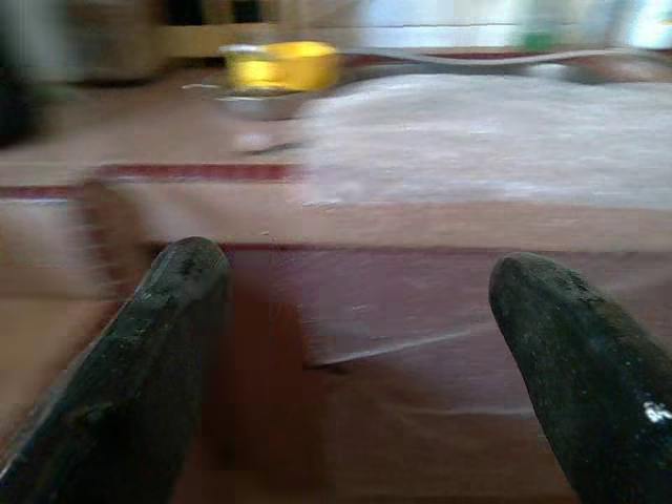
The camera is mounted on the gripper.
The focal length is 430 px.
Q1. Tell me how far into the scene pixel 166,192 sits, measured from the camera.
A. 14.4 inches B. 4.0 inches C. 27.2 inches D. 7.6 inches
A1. A

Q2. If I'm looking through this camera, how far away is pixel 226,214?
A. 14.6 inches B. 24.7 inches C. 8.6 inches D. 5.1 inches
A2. A

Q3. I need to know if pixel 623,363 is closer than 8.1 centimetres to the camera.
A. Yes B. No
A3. A

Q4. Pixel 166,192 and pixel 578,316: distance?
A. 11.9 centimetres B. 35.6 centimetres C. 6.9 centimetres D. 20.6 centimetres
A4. B

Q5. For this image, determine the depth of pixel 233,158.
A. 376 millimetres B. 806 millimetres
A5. A

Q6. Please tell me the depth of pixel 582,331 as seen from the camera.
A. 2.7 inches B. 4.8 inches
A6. A

